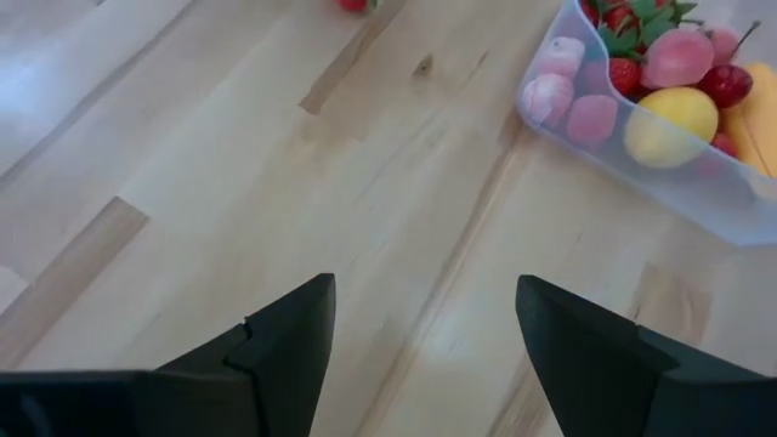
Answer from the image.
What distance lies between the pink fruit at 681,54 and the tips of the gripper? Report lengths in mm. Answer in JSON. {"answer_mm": 211}
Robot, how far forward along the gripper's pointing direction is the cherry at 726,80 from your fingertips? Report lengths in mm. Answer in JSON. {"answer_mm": 139}
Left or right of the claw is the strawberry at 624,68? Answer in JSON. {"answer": "right"}
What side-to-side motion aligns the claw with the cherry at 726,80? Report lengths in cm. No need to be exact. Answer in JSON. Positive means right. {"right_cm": 18}
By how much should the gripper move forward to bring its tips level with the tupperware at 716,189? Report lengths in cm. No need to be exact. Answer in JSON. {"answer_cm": 12}
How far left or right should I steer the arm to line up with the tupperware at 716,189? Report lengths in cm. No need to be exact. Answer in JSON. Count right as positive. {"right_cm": 17}
